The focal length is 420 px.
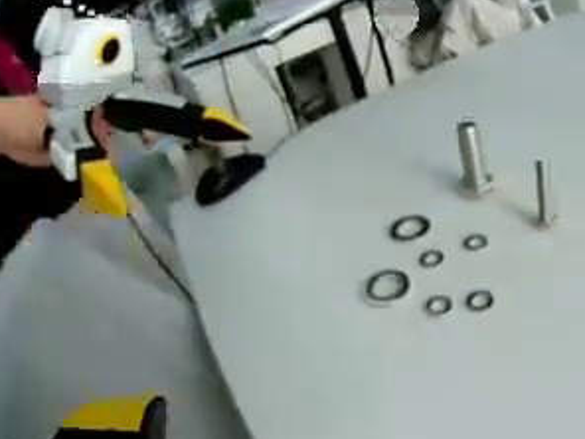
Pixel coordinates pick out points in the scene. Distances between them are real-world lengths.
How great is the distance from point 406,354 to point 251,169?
0.373 m

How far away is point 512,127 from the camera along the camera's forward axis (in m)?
0.420

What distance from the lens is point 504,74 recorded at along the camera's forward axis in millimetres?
564

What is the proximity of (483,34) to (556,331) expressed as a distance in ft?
7.270

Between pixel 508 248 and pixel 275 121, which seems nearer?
pixel 508 248

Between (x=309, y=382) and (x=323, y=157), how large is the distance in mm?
333

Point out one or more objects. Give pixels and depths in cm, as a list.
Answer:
- bolts [471,159]: 32.4 cm
- washers [388,289]: 29.8 cm

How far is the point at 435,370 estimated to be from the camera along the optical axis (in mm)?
226

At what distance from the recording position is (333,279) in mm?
333

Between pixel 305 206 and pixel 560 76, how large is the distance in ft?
1.380

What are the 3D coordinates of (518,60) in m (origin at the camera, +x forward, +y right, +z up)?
(0.599, 0.372, 0.276)

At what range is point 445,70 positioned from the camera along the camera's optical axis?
0.663 meters

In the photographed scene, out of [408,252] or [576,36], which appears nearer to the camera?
[408,252]

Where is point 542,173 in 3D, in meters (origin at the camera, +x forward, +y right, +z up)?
(0.254, 0.173, 0.034)

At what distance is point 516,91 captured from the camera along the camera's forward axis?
497 mm

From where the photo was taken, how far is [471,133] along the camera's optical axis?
0.312 m

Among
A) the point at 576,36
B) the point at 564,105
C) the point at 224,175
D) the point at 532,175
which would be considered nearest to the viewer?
the point at 532,175

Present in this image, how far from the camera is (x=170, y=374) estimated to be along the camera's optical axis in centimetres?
31.4
